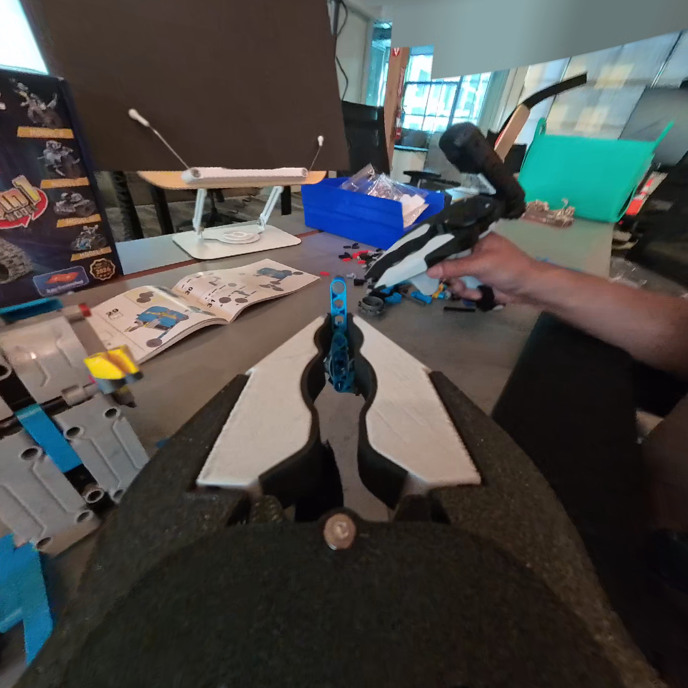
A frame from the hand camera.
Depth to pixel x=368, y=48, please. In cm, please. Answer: The depth is 478.4 centimetres.
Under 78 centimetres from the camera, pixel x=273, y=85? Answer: yes
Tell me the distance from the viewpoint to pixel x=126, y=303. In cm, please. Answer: 34.1 centimetres or so.
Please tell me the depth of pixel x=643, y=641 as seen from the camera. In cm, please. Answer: That's 13.2 centimetres.
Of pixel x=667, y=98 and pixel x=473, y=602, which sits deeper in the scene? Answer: pixel x=667, y=98
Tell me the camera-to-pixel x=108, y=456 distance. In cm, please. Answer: Its depth is about 15.5 centimetres.
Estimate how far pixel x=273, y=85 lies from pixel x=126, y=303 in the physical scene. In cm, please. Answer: Roughly 43.2 centimetres.
